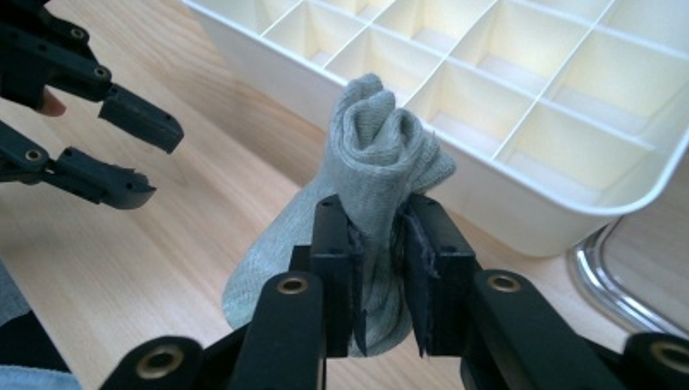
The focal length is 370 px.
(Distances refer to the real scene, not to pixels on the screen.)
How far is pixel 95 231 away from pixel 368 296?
9.83 inches

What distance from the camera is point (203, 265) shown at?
23.8 centimetres

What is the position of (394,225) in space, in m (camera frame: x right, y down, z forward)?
(0.012, 0.008, 0.091)

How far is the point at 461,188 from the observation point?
0.188 meters

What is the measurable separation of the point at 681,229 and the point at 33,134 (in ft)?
1.544

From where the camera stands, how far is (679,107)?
18.4 centimetres

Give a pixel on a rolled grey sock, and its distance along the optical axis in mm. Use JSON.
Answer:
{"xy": [384, 164], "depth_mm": 83}

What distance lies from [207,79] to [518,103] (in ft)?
0.795

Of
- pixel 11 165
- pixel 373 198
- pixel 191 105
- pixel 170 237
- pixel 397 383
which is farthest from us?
pixel 191 105

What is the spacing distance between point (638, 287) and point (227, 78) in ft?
1.026

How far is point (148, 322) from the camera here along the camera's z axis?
22.7 centimetres

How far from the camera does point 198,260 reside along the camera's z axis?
0.240 meters

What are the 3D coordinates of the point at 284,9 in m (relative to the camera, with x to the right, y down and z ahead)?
(-0.047, -0.145, 0.291)

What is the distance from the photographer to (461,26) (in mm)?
273

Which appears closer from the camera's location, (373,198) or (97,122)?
(373,198)

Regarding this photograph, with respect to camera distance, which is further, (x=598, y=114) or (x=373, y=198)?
(x=598, y=114)

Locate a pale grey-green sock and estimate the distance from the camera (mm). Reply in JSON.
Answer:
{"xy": [370, 198], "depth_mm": 84}

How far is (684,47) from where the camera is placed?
242mm

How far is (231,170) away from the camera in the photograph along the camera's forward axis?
268 millimetres
